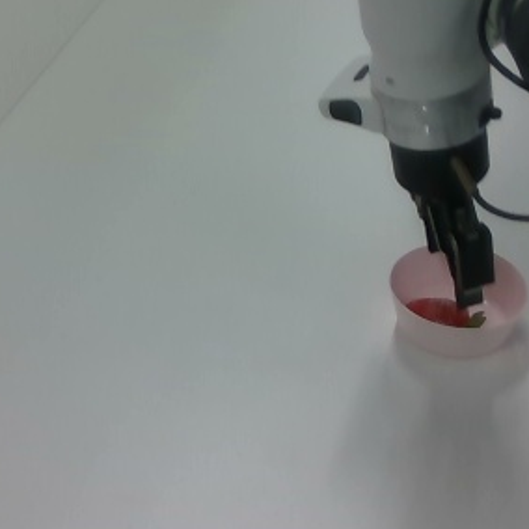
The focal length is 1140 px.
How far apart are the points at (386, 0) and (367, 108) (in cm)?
11.1
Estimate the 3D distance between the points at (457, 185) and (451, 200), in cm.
1.5
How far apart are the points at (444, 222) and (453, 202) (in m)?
0.026
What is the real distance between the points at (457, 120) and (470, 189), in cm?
7.6
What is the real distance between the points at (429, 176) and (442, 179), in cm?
1.0
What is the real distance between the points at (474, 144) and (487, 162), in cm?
3.4
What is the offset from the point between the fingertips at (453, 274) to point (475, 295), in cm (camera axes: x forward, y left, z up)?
-5.0, -0.4, -1.3
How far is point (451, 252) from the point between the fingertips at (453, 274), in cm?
7.4
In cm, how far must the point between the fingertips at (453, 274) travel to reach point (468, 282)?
8.2
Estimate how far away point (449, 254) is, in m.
0.920
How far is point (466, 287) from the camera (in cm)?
90.4
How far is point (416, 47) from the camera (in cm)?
79.3
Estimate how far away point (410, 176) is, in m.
0.885
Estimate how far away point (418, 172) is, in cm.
87.8
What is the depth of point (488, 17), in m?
0.811
